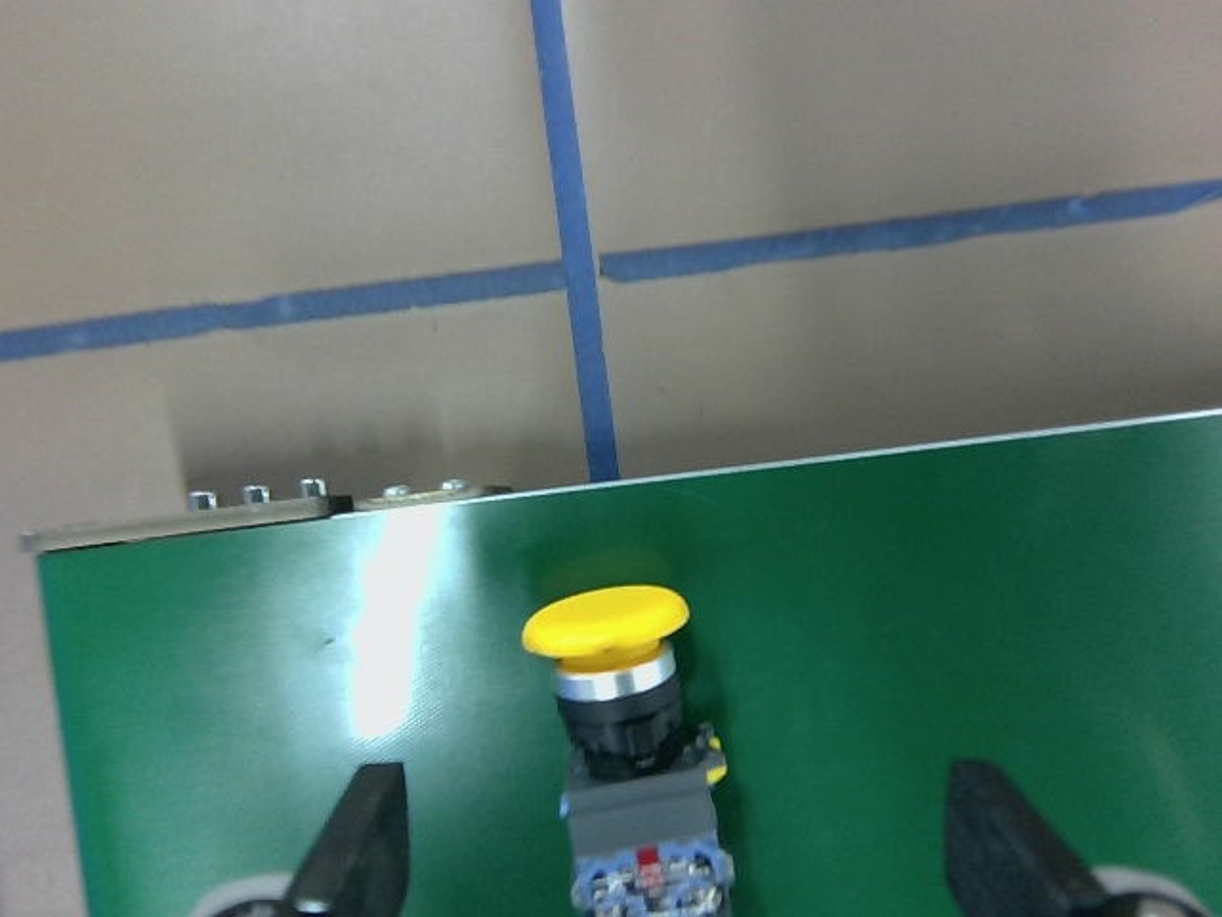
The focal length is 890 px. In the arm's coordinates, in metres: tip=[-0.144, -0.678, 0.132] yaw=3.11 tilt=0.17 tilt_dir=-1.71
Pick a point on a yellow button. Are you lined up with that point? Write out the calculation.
Yellow button: pixel (604, 629)
Going straight down, the gripper lands at: (665, 713)
Offset right in the picture ≈ -0.015 m
Offset up in the picture ≈ 0.022 m
Picture right, in the arm's axes = (cos(yaw), sin(yaw)) = (cos(3.11), sin(3.11)) = (-1.000, 0.032)
Picture up, in the arm's axes = (-sin(yaw), cos(yaw)) = (-0.032, -1.000)
Move = offset right × picture right + offset up × picture up = -0.015 × (-1.000, 0.032) + 0.022 × (-0.032, -1.000) = (0.014, -0.022) m
New position = tip + move = (-0.144, -0.678) + (0.014, -0.022) = (-0.130, -0.700) m
Distance to move = √(0.014² + (-0.022)²) = 0.026 m
Lined up (within 0.02 m)? 0.026 ≥ 0.02, so no
